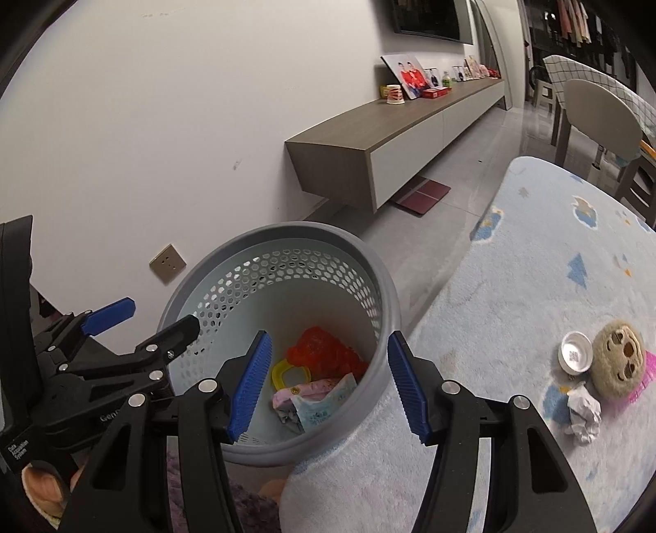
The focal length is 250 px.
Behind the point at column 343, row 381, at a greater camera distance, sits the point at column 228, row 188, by 28.7 cm.
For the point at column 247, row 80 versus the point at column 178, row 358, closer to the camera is the point at column 178, row 358.
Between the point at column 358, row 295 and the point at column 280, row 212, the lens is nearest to the point at column 358, row 295.
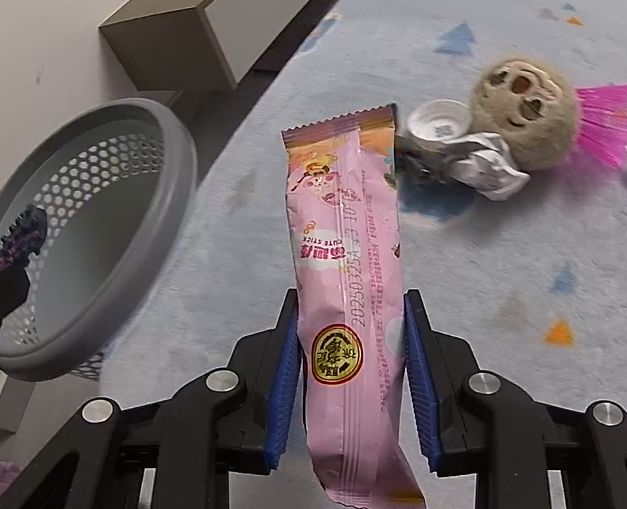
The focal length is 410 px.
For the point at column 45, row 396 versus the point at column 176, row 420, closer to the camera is the point at column 176, row 420.
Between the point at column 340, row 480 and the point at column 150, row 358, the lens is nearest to the point at column 340, row 480.
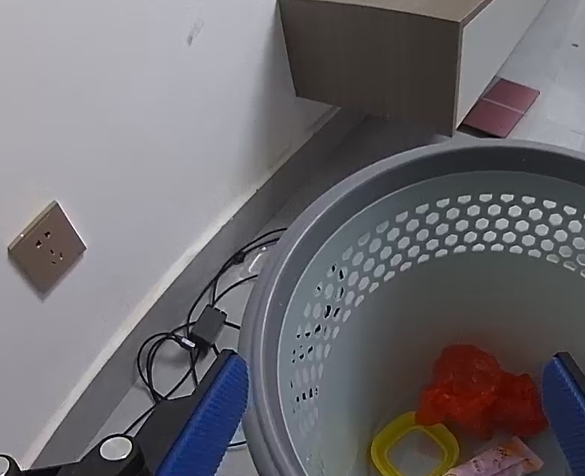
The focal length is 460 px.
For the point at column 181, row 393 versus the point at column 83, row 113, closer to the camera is the point at column 83, row 113.
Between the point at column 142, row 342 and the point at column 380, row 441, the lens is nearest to the point at column 380, row 441.
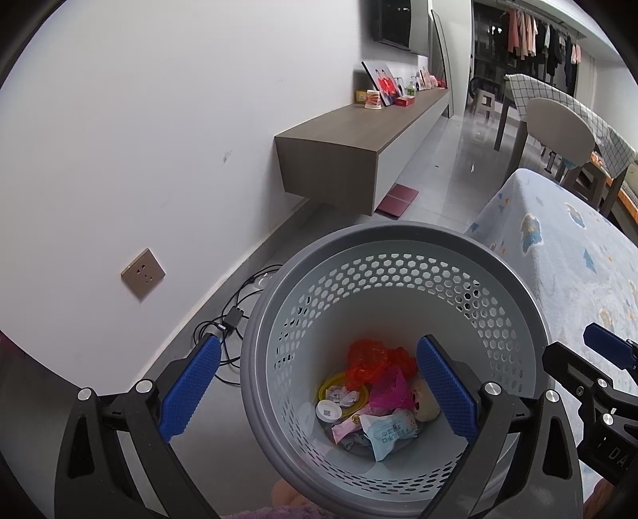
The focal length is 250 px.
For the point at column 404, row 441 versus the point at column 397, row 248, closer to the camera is the point at column 397, row 248.
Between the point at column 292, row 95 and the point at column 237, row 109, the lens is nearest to the point at column 237, row 109.
